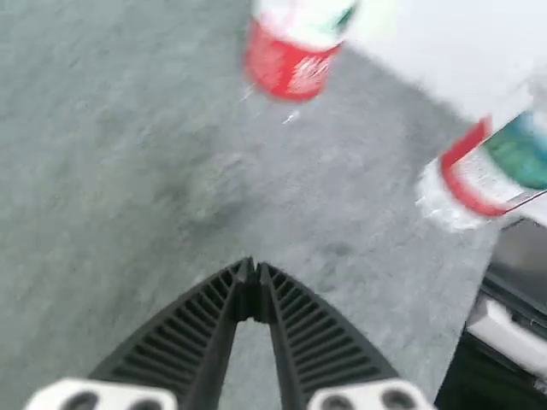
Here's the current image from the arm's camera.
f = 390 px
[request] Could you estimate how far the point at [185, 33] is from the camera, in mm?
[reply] 307 millimetres
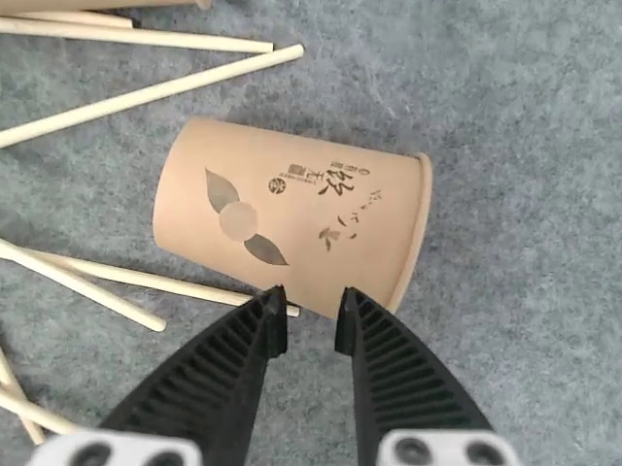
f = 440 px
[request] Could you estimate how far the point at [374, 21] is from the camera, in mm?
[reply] 204 millimetres
